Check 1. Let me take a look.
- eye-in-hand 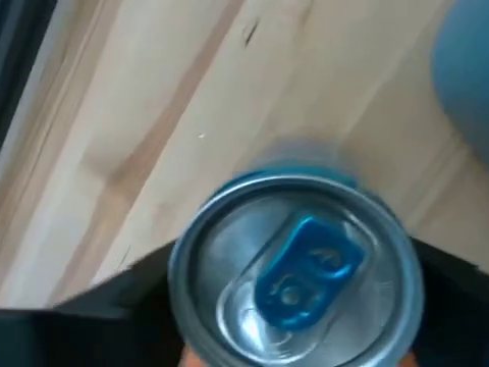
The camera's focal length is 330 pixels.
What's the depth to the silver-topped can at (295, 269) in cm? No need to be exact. 7
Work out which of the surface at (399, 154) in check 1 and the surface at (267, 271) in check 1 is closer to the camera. surface at (267, 271) in check 1
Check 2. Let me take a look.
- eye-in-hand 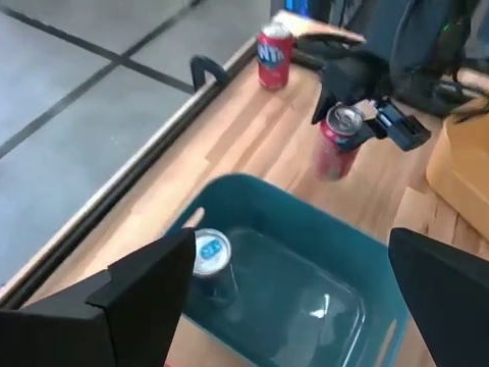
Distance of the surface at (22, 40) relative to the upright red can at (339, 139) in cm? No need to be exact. 264
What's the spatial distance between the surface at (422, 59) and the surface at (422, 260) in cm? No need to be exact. 29
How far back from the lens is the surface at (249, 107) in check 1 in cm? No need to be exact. 19
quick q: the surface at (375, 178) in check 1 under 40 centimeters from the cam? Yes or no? Yes.
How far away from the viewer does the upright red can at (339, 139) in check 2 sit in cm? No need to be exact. 44
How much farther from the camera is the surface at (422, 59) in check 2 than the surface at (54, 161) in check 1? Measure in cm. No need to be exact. 8
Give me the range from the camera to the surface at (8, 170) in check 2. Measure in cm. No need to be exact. 169
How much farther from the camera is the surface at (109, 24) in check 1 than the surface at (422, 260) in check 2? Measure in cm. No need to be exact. 11
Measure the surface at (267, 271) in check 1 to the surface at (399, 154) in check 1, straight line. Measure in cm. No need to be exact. 14
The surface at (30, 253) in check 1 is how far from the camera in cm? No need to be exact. 24
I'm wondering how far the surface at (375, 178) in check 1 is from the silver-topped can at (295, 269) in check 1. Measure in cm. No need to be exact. 14
